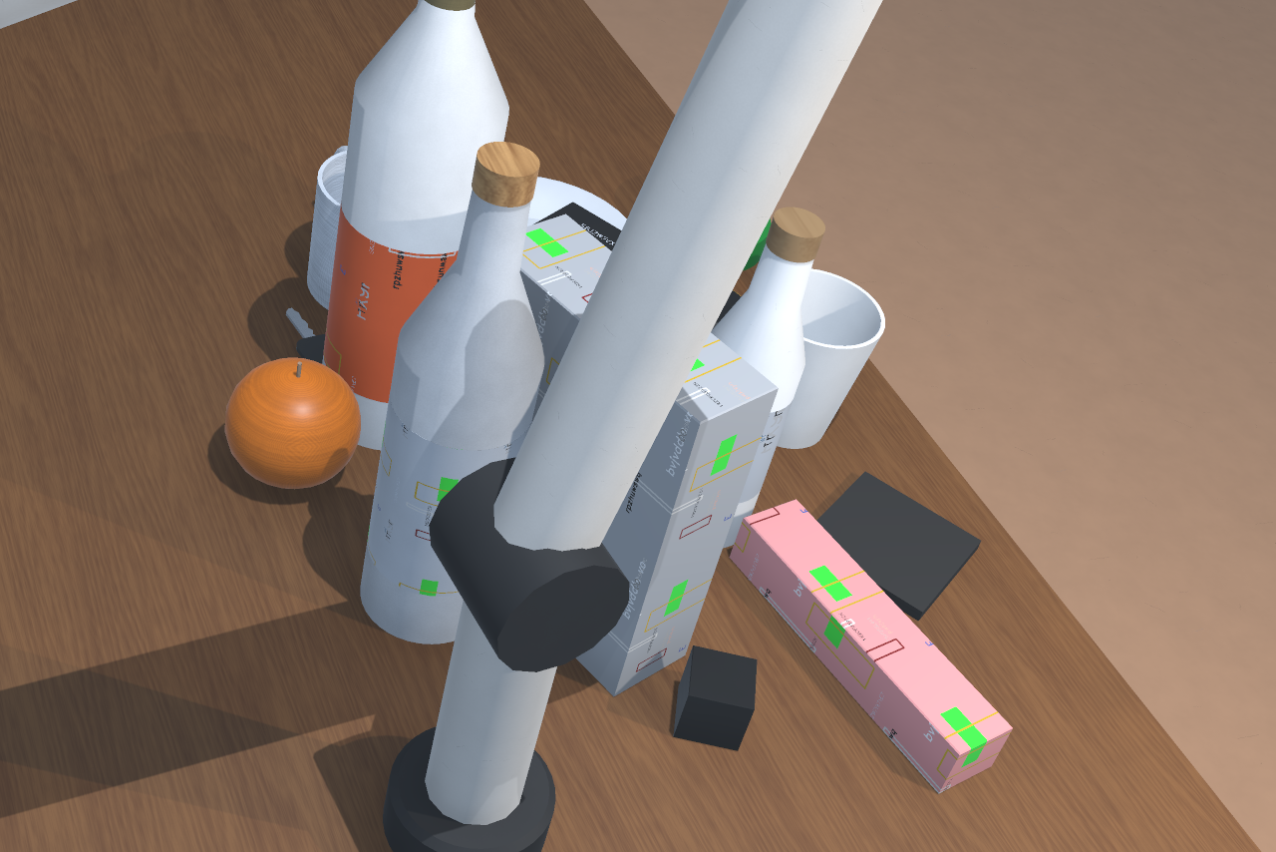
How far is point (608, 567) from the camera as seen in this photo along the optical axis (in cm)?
69.4

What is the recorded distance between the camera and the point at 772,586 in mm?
1010

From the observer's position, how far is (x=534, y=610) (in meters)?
0.687

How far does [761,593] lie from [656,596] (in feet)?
0.488

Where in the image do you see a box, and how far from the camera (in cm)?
(870, 645), 95.6 cm

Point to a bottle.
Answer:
(455, 398)

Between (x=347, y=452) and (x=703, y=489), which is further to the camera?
(x=347, y=452)

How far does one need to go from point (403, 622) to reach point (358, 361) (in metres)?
0.175

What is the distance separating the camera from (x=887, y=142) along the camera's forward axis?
3034 mm

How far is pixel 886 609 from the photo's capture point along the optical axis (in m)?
0.982

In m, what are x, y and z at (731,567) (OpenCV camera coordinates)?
(0.059, 0.089, 1.035)

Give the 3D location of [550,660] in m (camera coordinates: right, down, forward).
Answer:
(-0.038, 0.103, 0.719)

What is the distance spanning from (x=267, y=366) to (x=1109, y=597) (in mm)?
1519

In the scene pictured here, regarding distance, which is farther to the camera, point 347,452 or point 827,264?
point 827,264

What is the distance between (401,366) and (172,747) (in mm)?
230

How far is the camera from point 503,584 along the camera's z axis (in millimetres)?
687

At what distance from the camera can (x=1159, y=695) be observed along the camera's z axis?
82.04 inches

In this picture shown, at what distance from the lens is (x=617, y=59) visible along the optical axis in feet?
4.949

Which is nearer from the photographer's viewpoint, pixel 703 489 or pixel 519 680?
pixel 519 680
